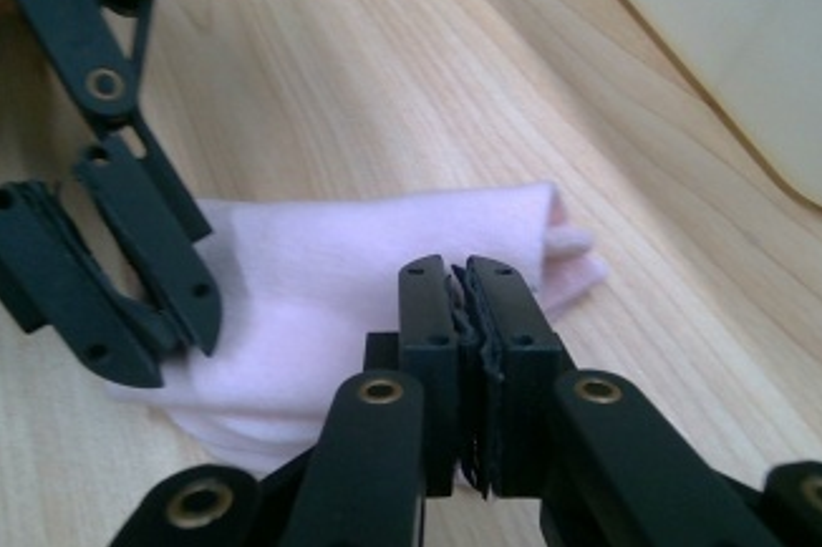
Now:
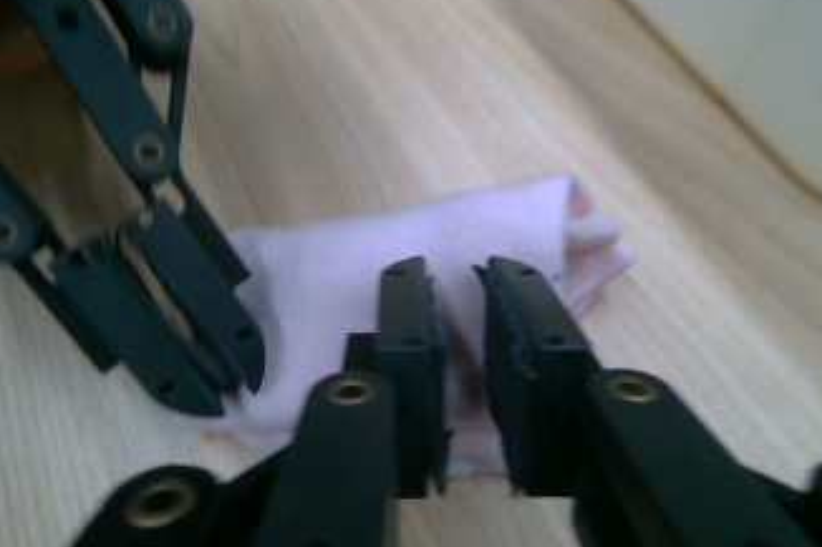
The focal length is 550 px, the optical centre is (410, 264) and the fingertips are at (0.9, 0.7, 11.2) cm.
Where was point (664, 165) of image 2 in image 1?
[646, 161]
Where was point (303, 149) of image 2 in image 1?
[273, 127]
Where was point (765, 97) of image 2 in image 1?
[754, 96]
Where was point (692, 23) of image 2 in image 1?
[683, 16]
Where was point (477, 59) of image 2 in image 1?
[461, 42]
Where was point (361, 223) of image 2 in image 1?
[335, 208]
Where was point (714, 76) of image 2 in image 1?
[703, 72]
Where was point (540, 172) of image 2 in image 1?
[520, 167]
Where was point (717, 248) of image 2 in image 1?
[696, 251]
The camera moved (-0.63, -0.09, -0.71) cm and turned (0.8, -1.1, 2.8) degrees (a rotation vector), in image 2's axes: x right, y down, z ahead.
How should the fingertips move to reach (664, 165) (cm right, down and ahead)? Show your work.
In image 1: (646, 161)
Lens distortion: small
Corrected for the turn = (646, 161) rotated by (-0.8, 1.1, -2.8) degrees = (653, 156)
Shift in x = 653 − 664 = -11 px
Pixels from centre = 653 − 410 = 243 px
Depth = (focal length × move right − pixels from centre × move ahead) ÷ shift = (550 × (-0.63) − 243 × (-0.71)) ÷ (-11) = (-346.5 − (-172.53)) ÷ (-11) = -173.97 ÷ (-11) = 15.8 cm
Right of the camera = (x − centre x) × depth ÷ focal length = (664 − 410) × 15.8 ÷ 550 = 7.3 cm
Down from the camera = (y − centre y) × depth ÷ focal length = (165 − 264) × 15.8 ÷ 550 = -2.8 cm
Offset = (right, down, depth) − fingertips = (7.3, -2.8, 15.8) − (0.9, 0.7, 11.2) = (6.4, -3.5, 4.6) cm
Would closing now pinch that exact spot? no
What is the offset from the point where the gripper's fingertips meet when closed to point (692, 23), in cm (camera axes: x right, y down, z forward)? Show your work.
In image 1: (683, 16)
Lens distortion: small
Corrected for the turn = (683, 16) rotated by (-0.8, 1.1, -2.8) degrees = (682, 10)
Shift in y = 10 − 23 = -13 px
Pixels from centre = 10 − 264 = -254 px
Depth = (focal length × move down − pixels from centre × move ahead) ÷ shift = (550 × (-0.09) − (-254) × (-0.71)) ÷ (-13) = (-49.5 − 180.34) ÷ (-13) = -229.84 ÷ (-13) = 17.7 cm
Right of the camera = (x − centre x) × depth ÷ focal length = (692 − 410) × 17.7 ÷ 550 = 9.1 cm
Down from the camera = (y − centre y) × depth ÷ focal length = (23 − 264) × 17.7 ÷ 550 = -7.8 cm
Offset = (right, down, depth) − fingertips = (9.1, -7.8, 17.7) − (0.9, 0.7, 11.2) = (8.2, -8.5, 6.5) cm
Would closing now pinch that exact spot? no
